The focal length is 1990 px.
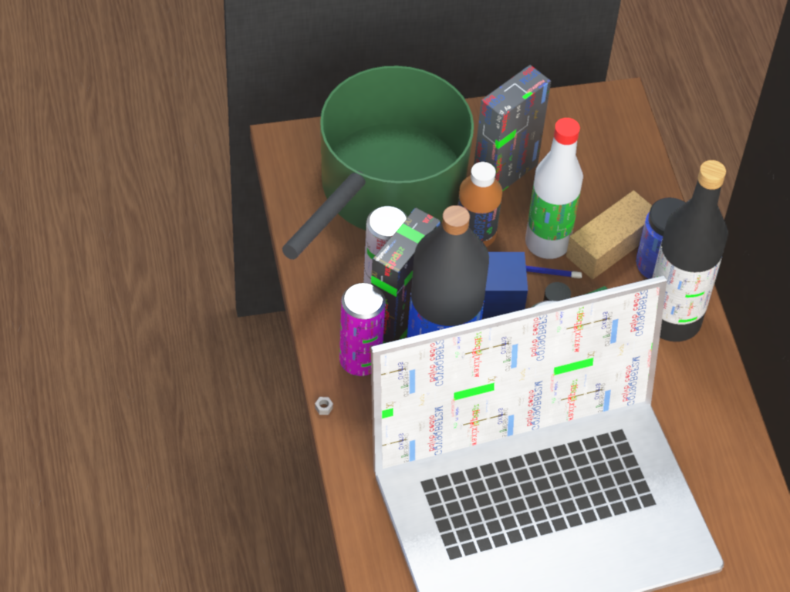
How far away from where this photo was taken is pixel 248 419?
323.1cm

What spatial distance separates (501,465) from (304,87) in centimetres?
75.7

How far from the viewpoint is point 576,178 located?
2.503m

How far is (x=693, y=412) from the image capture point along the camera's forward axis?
2.487 metres

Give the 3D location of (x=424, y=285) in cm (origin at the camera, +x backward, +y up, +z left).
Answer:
(-231.4, 1.2, -3.5)

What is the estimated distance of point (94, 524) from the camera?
310.7 cm

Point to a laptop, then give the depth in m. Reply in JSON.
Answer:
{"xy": [532, 454], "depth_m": 2.426}

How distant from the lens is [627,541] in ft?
7.749

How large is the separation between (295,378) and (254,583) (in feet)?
1.252

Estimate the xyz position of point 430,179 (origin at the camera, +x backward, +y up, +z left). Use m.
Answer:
(-2.542, 0.149, -0.045)

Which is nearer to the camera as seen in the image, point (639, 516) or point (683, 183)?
point (639, 516)

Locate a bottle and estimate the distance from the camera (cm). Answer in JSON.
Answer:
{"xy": [692, 256], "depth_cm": 240.0}

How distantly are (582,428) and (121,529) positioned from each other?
0.949 m

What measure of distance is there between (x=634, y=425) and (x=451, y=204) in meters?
0.397

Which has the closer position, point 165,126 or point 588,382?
point 588,382

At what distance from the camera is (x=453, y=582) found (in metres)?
2.321

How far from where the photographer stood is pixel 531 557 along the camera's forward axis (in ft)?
7.690

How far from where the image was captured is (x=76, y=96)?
11.867ft

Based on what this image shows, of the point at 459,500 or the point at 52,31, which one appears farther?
the point at 52,31
